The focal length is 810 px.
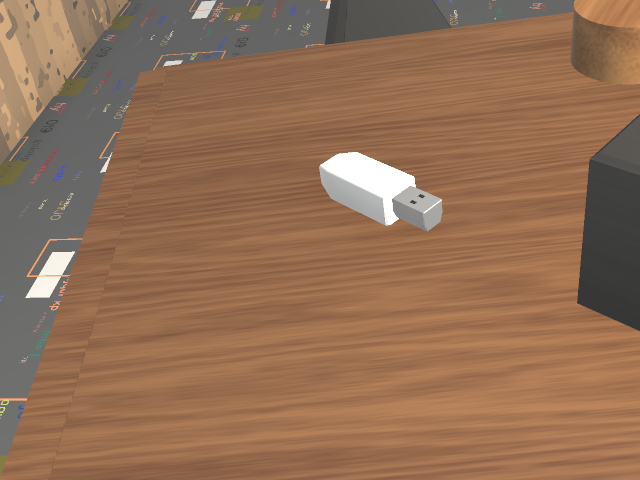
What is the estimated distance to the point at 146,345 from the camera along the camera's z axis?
20.9 centimetres

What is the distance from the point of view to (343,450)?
0.573ft

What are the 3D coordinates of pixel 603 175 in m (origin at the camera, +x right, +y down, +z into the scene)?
(0.060, -0.014, 0.172)

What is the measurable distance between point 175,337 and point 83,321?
0.03m

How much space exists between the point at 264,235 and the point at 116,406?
69mm

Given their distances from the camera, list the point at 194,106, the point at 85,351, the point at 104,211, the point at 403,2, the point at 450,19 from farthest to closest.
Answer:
the point at 450,19 → the point at 403,2 → the point at 194,106 → the point at 104,211 → the point at 85,351

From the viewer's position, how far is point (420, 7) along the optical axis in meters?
0.74

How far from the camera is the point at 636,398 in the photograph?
6.90 inches

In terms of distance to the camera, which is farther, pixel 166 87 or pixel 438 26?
pixel 438 26

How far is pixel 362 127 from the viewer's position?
280 mm

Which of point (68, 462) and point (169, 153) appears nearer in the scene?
point (68, 462)

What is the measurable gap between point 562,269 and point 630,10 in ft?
0.38

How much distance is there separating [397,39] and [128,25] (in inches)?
32.93

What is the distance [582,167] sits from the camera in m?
0.24

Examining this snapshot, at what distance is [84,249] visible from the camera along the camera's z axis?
244mm

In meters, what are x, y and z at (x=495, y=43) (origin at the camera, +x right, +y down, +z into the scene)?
(0.069, -0.077, 0.316)

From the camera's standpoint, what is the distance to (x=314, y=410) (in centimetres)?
18.4
